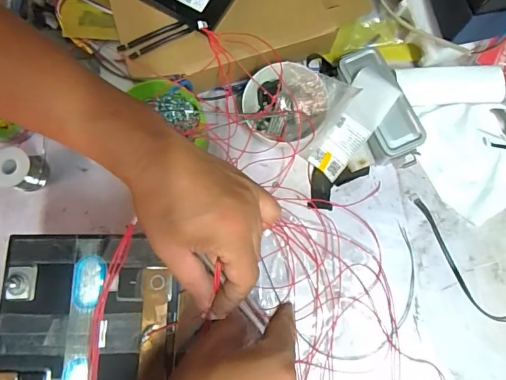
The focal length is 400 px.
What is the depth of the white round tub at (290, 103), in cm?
55.8
